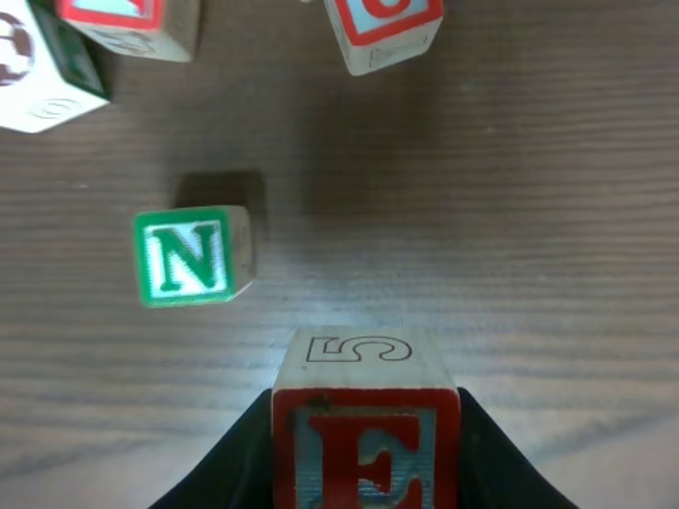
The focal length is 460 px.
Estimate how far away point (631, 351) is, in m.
0.177
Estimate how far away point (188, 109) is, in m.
0.165
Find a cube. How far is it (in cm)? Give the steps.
Location: (367, 396)
Edges: (272, 417), (459, 417)
Apparent size = 459 - 272 = 187 px
True size ~ 2.9 cm
Depth = focal length * true size / apparent size = 460 * 2.9 / 187 = 7.1 cm
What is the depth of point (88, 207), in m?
0.167
